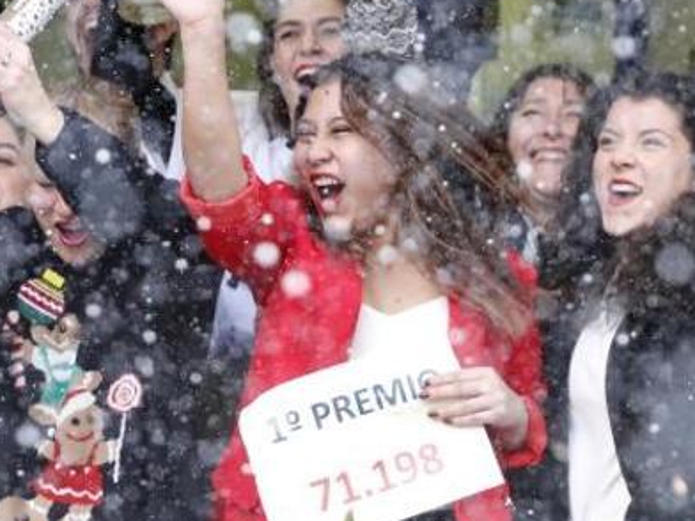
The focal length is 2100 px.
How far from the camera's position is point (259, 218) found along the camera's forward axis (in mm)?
4073

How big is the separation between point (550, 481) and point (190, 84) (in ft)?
3.64

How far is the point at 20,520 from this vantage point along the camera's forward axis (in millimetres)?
4370

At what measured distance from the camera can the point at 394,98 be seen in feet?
13.8

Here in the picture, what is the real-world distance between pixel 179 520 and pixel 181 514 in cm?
1

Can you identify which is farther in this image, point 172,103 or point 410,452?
point 172,103

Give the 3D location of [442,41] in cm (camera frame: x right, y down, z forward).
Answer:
(22, -51, 496)

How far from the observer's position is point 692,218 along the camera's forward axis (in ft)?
13.8

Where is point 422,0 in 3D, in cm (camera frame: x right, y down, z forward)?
(18, -62, 502)

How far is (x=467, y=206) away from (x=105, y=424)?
885 millimetres

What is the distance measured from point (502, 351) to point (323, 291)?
386 mm

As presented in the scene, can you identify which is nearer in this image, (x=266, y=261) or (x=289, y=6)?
(x=266, y=261)

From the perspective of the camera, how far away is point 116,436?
4.40 m

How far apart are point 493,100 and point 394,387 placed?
1.24m

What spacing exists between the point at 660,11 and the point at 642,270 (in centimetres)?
181

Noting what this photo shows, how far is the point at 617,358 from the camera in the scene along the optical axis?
4.19 m

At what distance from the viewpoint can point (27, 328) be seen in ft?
14.4

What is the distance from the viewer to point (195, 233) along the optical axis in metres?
4.25

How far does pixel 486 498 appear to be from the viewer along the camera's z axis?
4178 mm

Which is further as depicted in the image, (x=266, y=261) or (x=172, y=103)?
(x=172, y=103)

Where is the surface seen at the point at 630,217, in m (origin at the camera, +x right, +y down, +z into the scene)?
(0.57, -0.09, 4.26)
